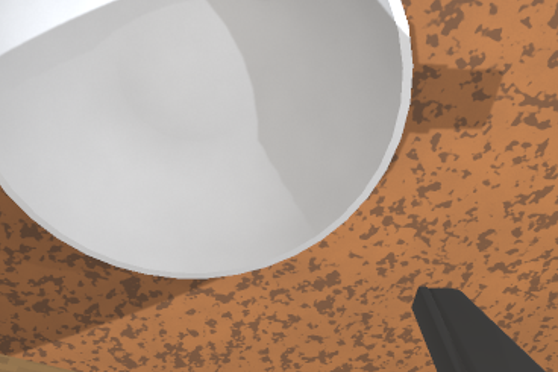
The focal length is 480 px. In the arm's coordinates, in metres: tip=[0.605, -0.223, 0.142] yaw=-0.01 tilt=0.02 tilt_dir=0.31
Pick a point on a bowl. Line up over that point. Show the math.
Bowl: at (182, 59)
Going straight down, the gripper lands at: (195, 93)
Offset right in the picture ≈ -0.005 m
Offset up in the picture ≈ 0.014 m
Picture right, in the arm's axes = (cos(yaw), sin(yaw)) = (cos(-0.01), sin(-0.01)) = (1.000, -0.010)
Picture up, in the arm's axes = (-sin(yaw), cos(yaw)) = (0.010, 1.000)
Move = offset right × picture right + offset up × picture up = -0.005 × (1.000, -0.010) + 0.014 × (0.010, 1.000) = (-0.005, 0.014) m
New position = tip + move = (0.605, -0.223) + (-0.005, 0.014) = (0.600, -0.209) m
Distance to move = √((-0.005)² + 0.014²) = 0.015 m
Lined up already (within 0.02 m)? 0.015 < 0.02, so yes
